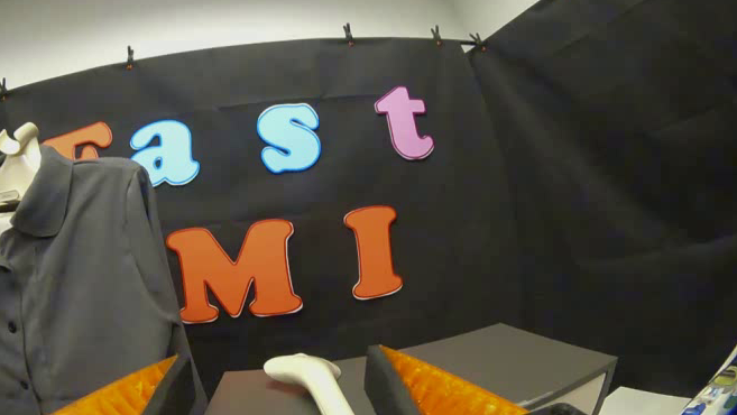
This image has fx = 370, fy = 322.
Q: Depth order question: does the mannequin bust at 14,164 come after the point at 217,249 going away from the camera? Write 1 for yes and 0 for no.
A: 0
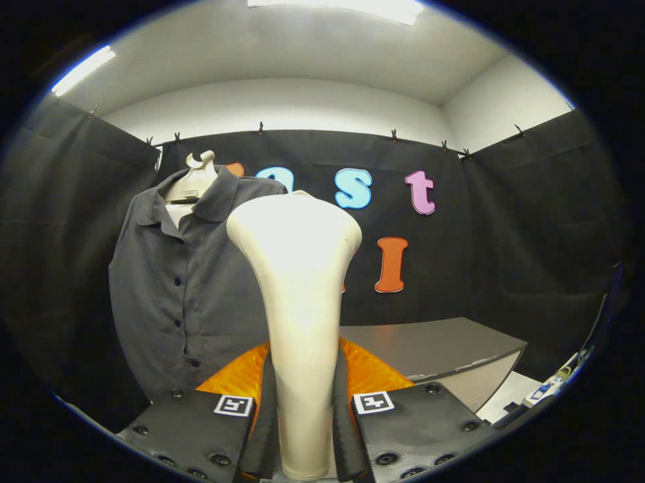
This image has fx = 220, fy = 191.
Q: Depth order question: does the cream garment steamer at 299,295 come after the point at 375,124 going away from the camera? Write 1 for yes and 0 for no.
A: 0
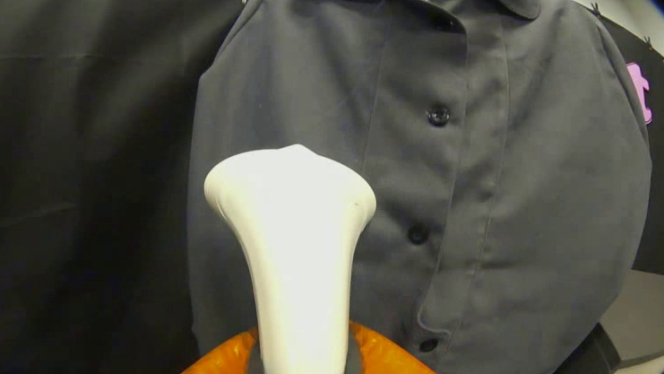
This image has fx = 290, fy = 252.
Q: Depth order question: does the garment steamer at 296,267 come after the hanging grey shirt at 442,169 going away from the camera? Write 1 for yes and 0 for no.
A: 0
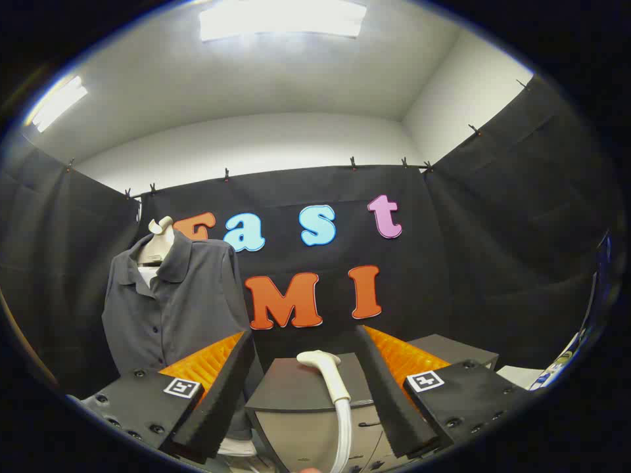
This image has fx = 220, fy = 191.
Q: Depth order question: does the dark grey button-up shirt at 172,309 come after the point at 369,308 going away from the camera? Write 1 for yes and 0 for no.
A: 0
